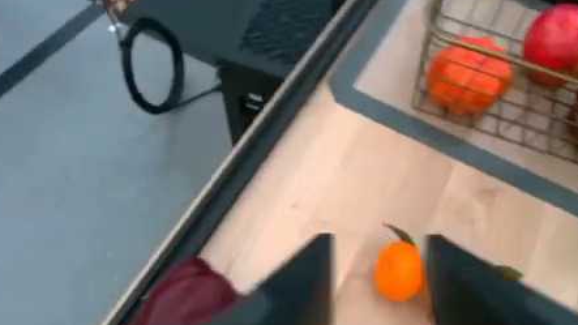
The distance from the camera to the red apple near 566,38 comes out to 398 millimeters.
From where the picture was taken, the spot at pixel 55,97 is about 1504 millimeters away.
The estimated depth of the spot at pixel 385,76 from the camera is 449 millimeters.
